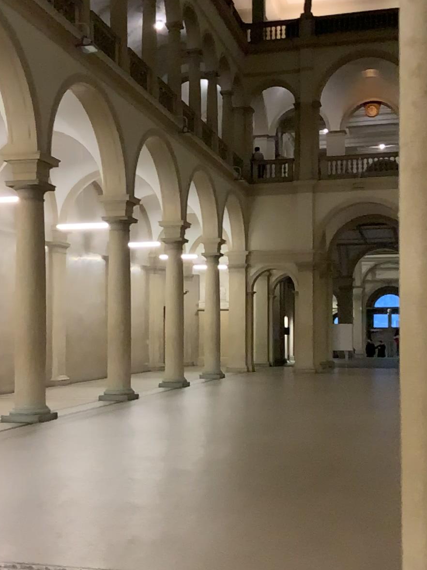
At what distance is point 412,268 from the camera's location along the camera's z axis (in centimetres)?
328

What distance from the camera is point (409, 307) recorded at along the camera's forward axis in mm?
3291

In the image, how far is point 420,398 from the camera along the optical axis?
323 cm

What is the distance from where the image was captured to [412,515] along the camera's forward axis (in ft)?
10.5

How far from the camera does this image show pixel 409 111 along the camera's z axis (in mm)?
3276
